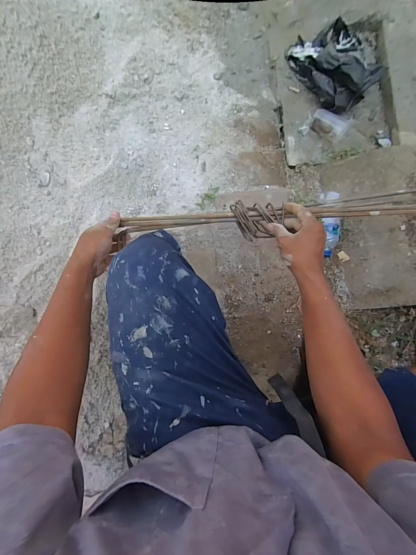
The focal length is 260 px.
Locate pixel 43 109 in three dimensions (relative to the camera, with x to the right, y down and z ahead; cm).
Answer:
(-40.5, -41.5, 65.2)

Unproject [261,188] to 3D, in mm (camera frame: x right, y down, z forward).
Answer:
(142, -237, 702)

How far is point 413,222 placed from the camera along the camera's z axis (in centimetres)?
63.4

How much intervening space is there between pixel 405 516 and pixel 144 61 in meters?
0.94

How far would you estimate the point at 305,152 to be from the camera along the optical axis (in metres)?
0.73

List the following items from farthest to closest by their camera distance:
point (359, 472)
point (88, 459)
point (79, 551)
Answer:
point (88, 459) > point (359, 472) > point (79, 551)

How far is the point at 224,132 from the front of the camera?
70.6cm

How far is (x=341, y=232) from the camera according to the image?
69.5cm

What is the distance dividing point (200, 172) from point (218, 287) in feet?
1.00

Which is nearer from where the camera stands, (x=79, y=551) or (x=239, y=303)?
(x=79, y=551)

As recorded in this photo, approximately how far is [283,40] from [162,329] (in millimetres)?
868

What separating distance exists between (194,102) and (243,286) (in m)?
0.51

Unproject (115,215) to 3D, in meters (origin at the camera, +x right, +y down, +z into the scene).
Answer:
(-0.176, -0.118, 0.505)

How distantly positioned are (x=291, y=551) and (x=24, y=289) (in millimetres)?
646

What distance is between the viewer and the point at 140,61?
0.68 m

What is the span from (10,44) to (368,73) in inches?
33.16

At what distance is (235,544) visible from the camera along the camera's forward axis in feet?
0.62

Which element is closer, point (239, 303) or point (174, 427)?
point (174, 427)

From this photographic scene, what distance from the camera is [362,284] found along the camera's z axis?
0.68 metres

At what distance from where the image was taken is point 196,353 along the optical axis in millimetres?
363

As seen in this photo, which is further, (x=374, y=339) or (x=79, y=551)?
(x=374, y=339)

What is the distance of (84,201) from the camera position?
62.3 cm

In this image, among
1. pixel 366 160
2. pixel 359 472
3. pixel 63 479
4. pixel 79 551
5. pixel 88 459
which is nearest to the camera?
pixel 79 551
